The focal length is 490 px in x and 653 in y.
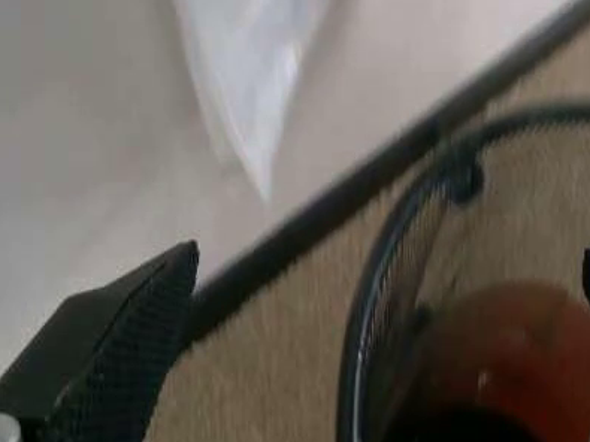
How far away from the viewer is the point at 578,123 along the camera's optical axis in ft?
0.682

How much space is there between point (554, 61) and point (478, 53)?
0.171 metres

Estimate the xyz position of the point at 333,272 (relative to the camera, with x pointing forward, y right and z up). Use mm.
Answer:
(476, 39, -38)

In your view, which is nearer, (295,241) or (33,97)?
(33,97)

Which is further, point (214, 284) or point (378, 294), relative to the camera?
point (214, 284)

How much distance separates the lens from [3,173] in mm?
278

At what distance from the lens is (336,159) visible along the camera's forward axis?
0.447 meters

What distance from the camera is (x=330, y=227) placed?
0.489m

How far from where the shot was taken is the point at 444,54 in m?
0.468

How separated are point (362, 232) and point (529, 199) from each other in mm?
261

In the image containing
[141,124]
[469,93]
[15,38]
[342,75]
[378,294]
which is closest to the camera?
[378,294]

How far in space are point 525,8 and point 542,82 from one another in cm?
9.8

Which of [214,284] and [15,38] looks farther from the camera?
[214,284]

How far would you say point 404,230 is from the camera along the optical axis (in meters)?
0.186

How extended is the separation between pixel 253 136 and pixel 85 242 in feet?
0.537

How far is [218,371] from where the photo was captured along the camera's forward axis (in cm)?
44.1

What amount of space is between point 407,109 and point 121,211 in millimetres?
276

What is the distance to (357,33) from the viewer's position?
37.9cm

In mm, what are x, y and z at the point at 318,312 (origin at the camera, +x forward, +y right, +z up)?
(460, 24, -66)

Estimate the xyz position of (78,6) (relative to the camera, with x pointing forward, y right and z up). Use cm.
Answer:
(25.4, -10.4, 7.8)

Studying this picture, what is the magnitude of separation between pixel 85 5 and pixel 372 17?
0.682ft

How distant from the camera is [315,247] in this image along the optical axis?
0.487 meters

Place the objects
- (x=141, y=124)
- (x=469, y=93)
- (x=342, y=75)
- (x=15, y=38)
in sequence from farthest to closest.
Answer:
(x=469, y=93) > (x=342, y=75) > (x=141, y=124) > (x=15, y=38)
